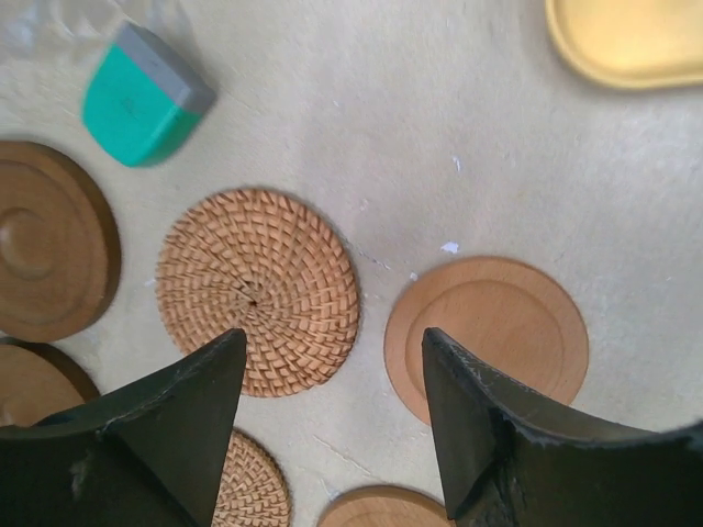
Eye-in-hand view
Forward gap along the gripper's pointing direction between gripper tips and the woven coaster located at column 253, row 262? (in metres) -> 0.06
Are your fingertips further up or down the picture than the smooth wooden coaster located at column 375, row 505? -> up
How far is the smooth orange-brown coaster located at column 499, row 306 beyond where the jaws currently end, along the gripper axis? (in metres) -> 0.03
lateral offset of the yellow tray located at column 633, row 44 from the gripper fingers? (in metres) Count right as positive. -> 0.11
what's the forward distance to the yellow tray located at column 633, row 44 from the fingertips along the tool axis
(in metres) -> 0.09
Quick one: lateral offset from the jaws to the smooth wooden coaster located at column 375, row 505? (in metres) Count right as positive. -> 0.02
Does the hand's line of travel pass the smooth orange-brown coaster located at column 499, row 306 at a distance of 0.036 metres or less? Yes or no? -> no
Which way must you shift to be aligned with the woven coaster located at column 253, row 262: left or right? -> left
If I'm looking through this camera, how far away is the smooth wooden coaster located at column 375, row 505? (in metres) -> 0.22
